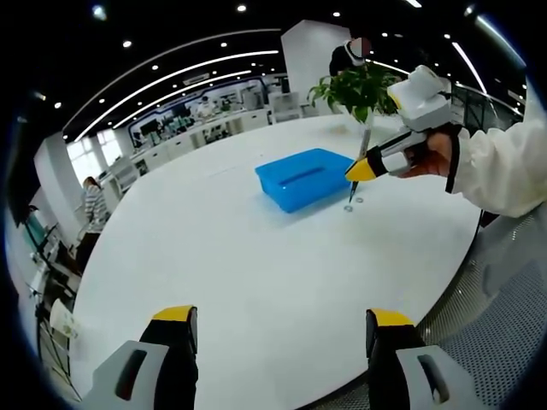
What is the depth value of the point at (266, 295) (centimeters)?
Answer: 19.7
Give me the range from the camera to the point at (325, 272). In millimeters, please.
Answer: 210
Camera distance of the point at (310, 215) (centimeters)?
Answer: 29.5
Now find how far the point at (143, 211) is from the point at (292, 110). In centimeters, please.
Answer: 275.0
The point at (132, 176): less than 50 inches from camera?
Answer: No
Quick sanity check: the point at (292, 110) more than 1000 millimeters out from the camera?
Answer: Yes
